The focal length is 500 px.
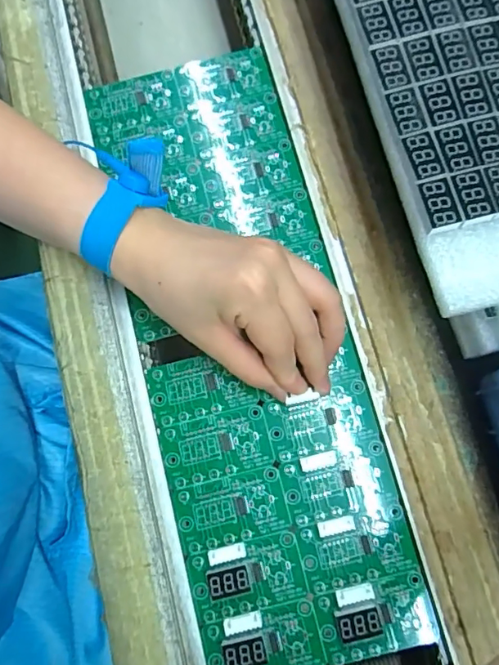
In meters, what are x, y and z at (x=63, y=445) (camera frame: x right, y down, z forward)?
(-0.153, 0.093, 0.407)

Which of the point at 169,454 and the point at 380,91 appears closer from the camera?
the point at 380,91

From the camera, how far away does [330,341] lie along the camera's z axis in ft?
0.949

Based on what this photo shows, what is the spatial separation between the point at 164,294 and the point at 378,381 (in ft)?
0.437

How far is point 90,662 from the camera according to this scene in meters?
0.417

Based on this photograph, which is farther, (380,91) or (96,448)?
(96,448)

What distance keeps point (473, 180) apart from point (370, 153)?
0.103 m

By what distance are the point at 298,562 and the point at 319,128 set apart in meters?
0.266

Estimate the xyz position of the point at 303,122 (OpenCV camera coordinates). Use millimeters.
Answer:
(35, -136, 335)

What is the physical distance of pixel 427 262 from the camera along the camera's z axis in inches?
9.17

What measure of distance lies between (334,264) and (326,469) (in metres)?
0.125

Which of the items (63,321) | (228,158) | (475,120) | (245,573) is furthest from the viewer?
(228,158)

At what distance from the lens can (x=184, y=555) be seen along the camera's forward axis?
0.920ft

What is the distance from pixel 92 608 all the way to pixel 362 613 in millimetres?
265

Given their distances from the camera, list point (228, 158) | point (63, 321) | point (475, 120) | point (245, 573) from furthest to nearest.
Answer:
point (228, 158) → point (63, 321) → point (245, 573) → point (475, 120)

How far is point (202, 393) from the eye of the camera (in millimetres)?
303

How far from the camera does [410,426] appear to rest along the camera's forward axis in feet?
0.931

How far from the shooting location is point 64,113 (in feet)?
1.124

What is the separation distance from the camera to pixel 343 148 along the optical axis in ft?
1.073

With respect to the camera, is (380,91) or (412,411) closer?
(380,91)

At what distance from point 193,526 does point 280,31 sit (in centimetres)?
32.6

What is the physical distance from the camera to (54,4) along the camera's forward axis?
36.8cm

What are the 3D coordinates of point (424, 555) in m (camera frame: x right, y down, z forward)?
(0.097, 0.124, 0.273)
